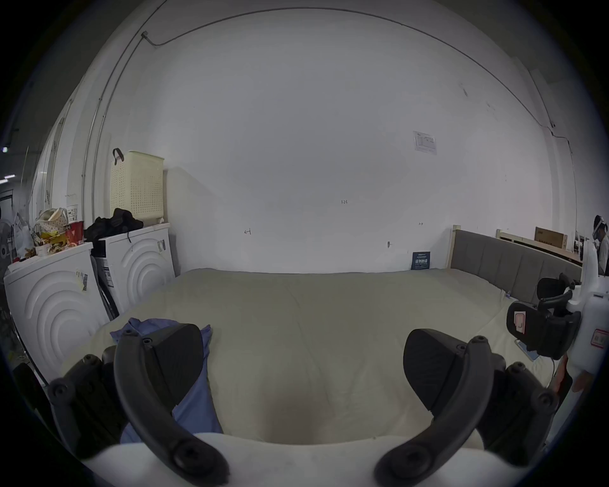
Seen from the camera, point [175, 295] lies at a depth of 29.0 inches.
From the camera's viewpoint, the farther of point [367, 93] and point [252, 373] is point [367, 93].
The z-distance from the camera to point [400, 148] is 41.3 inches.
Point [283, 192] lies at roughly 44.3 inches from the camera.
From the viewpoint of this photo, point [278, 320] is 25.2 inches away.
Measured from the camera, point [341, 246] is 46.9 inches away.
